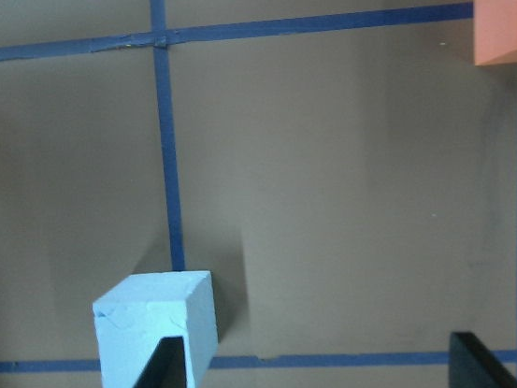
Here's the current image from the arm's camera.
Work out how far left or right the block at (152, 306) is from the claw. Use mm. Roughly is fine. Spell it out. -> Ninety millimetres left.
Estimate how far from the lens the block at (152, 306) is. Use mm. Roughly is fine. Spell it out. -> Two hundred fifty-nine millimetres.
